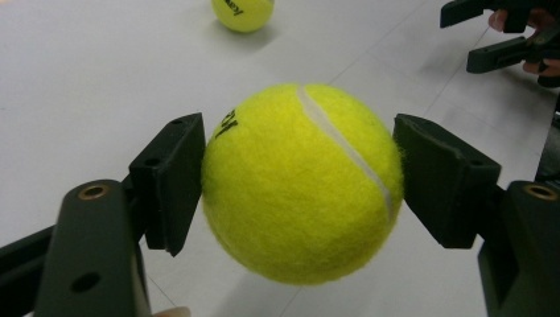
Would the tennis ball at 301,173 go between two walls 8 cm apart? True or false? True
